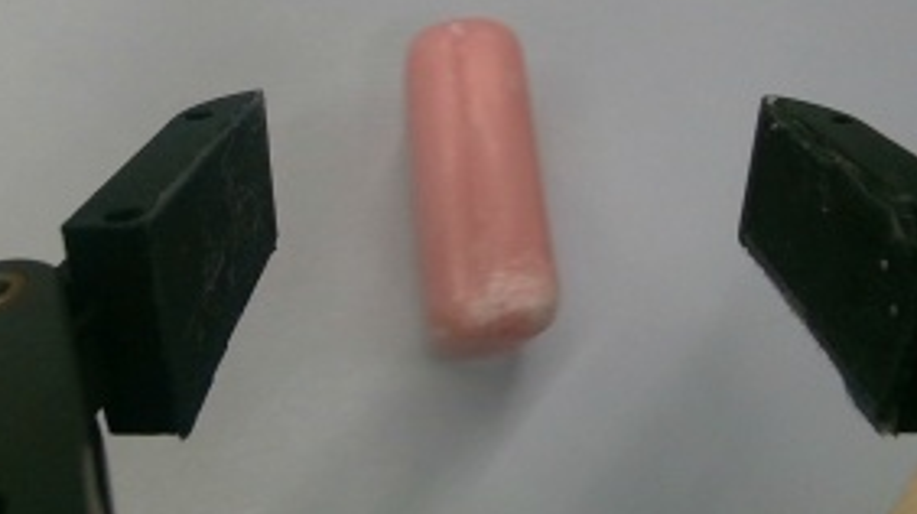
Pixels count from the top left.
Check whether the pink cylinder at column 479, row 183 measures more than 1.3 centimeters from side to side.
yep
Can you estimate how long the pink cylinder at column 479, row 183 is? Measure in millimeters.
77
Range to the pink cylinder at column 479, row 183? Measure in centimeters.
16
